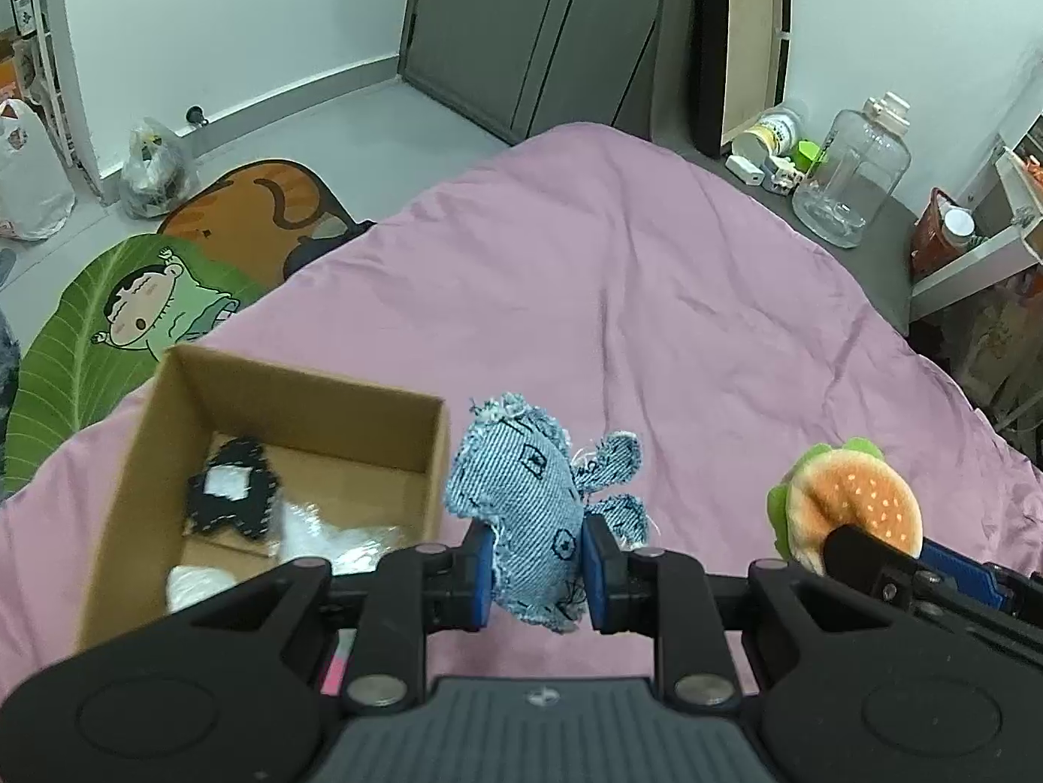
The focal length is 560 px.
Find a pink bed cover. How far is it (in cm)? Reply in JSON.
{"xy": [586, 272], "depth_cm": 47.1}
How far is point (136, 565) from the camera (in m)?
0.22
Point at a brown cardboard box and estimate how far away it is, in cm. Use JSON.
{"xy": [357, 449], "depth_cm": 31.9}
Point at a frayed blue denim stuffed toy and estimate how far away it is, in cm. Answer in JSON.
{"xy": [515, 480], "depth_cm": 14.1}
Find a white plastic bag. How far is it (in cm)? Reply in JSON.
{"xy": [156, 174], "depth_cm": 88.1}
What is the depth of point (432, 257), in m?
0.44
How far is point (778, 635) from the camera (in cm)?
7.6
